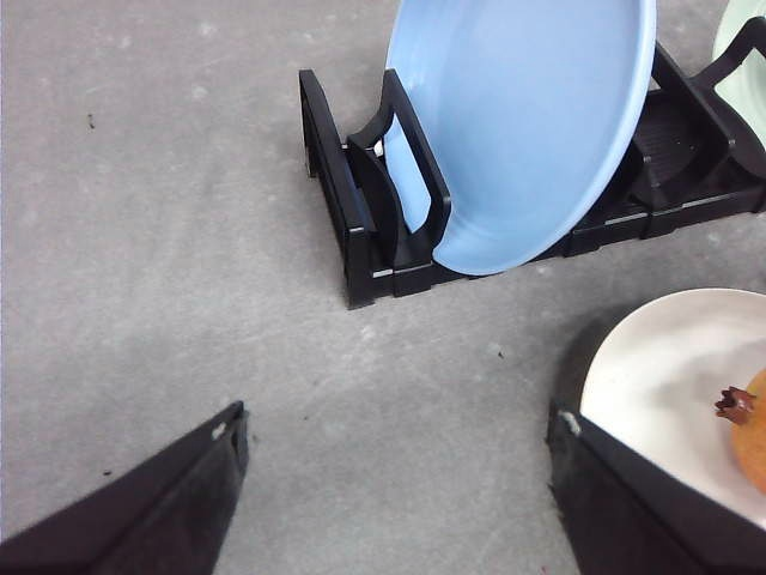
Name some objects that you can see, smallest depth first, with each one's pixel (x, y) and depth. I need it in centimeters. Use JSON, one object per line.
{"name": "light blue plate", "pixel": [527, 110], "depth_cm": 29.7}
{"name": "white plate", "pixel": [654, 385], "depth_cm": 32.0}
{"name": "black dish rack", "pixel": [691, 158], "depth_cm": 34.9}

